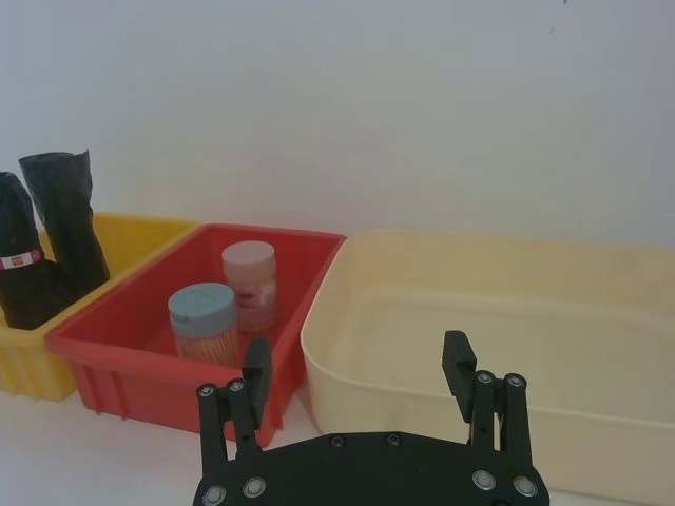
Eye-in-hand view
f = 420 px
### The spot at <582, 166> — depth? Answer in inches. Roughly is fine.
Roughly 18 in.

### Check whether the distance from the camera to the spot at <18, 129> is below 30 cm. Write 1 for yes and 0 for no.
0

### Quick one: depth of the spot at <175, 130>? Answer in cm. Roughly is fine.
Approximately 54 cm.

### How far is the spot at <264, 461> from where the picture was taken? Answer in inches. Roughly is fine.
Around 4 in.

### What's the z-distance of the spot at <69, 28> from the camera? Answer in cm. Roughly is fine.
Depth: 51 cm.

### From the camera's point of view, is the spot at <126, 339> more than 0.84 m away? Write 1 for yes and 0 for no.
0

